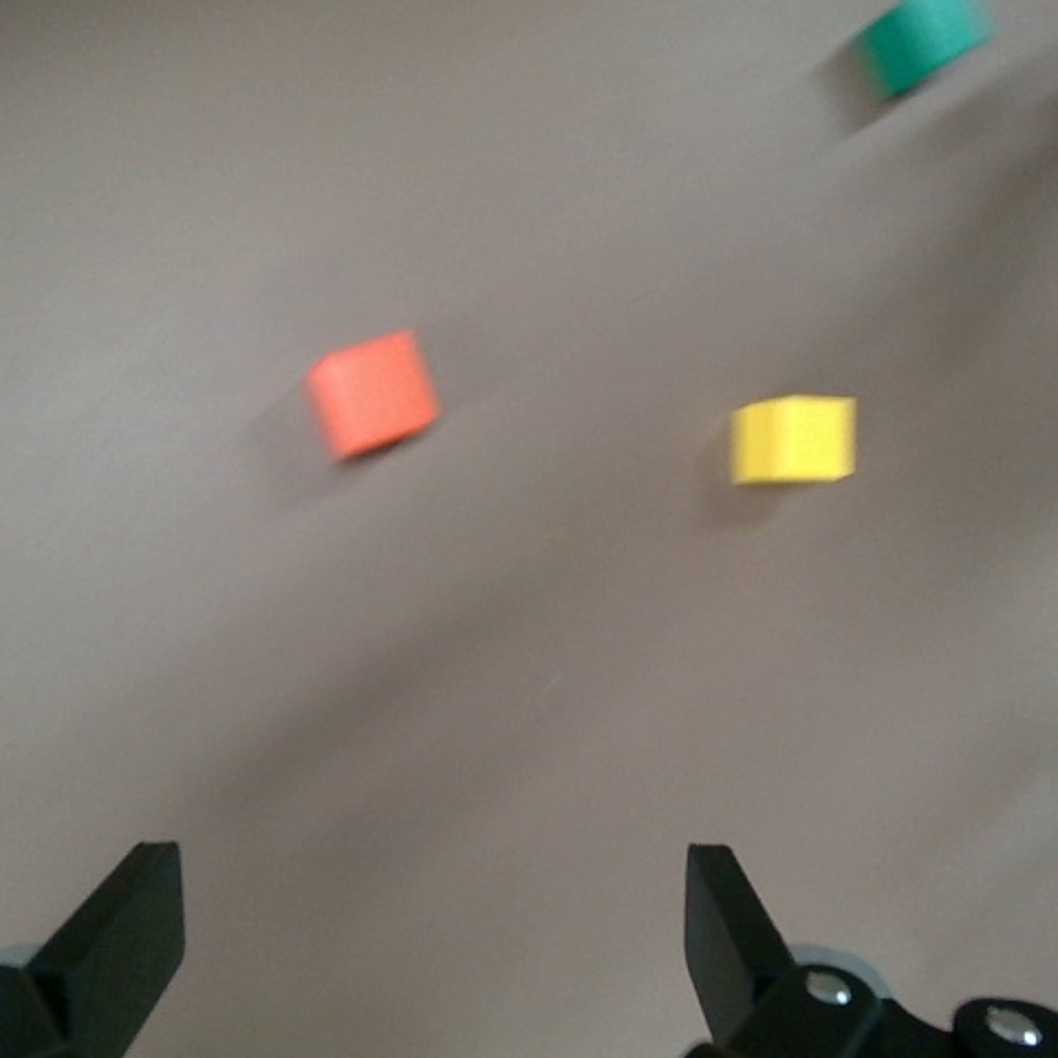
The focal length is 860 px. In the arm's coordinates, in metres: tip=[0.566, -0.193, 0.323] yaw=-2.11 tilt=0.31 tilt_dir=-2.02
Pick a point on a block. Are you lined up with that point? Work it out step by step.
Block: at (369, 391)
Going straight down, the gripper lands at: (296, 619)
Offset right in the picture ≈ 0.038 m
Offset up in the picture ≈ 0.124 m
Picture right, in the arm's axes = (cos(yaw), sin(yaw)) = (cos(-2.11), sin(-2.11)) = (-0.513, -0.858)
Picture up, in the arm's axes = (-sin(yaw), cos(yaw)) = (0.858, -0.513)
Move = offset right × picture right + offset up × picture up = 0.038 × (-0.513, -0.858) + 0.124 × (0.858, -0.513) = (0.087, -0.096) m
Goal = tip + move = (0.566, -0.193) + (0.087, -0.096) = (0.653, -0.289) m
Distance to move = √(0.087² + (-0.096)²) = 0.130 m
Lined up (within 0.02 m)? 0.130 ≥ 0.02, so no
